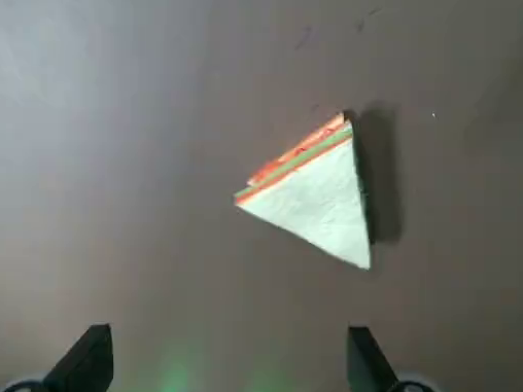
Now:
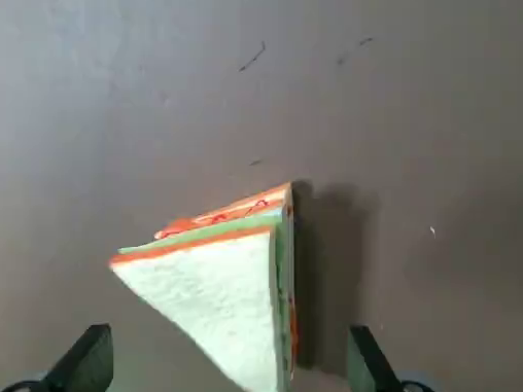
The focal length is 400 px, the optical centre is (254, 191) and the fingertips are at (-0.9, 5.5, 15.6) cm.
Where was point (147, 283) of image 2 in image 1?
[268, 206]
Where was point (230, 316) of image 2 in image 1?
[330, 207]
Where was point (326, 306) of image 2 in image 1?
[378, 190]
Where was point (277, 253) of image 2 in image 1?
[355, 152]
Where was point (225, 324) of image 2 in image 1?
[327, 215]
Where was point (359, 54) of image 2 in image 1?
[372, 20]
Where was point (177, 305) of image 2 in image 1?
[292, 214]
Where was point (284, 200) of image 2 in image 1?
[344, 122]
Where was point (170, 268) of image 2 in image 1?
[284, 188]
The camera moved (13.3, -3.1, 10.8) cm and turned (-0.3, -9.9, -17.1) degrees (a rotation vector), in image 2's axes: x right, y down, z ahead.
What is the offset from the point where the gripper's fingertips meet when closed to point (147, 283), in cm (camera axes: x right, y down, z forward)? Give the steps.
Match in image 1: (268, 206)
Lens distortion: small
With the camera's turn undone = (268, 206) rotated by (0.3, 9.9, 17.1) degrees = (332, 218)
Disparity in x = 332 - 147 = 185 px
Pixels from centre = 332 - 254 = 78 px
Depth = (focal length × move right - pixels from centre × move ahead) / disparity = (400 × 13.3 - 78 × 10.8) / 185 = (5320 - 842.4) / 185 = 4477.6 / 185 = 24.2 cm
Right of the camera = (x - centre x) × depth / focal length = (147 - 254) × 24.2 / 400 = -6.5 cm
Down from the camera = (y - centre y) × depth / focal length = (283 - 191) × 24.2 / 400 = 5.6 cm
Offset = (right, down, depth) - fingertips = (-6.5, 5.6, 24.2) - (-0.9, 5.5, 15.6) = (-5.6, 0.1, 8.6) cm
Between the fingers? no
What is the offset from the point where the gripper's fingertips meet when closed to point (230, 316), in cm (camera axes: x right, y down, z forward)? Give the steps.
Match in image 1: (330, 207)
Lens distortion: small
With the camera's turn undone = (330, 207) rotated by (0.3, 9.9, 17.1) degrees = (395, 239)
Disparity in x = 395 - 230 = 165 px
Pixels from centre = 395 - 254 = 141 px
Depth = (focal length × move right - pixels from centre × move ahead) / disparity = (400 × 13.3 - 141 × 10.8) / 165 = (5320 - 1522.8) / 165 = 3797.2 / 165 = 23.0 cm
Right of the camera = (x - centre x) × depth / focal length = (230 - 254) × 23.0 / 400 = -1.4 cm
Down from the camera = (y - centre y) × depth / focal length = (316 - 191) × 23.0 / 400 = 7.2 cm
Offset = (right, down, depth) - fingertips = (-1.4, 7.2, 23.0) - (-0.9, 5.5, 15.6) = (-0.5, 1.7, 7.4) cm
Between the fingers? no
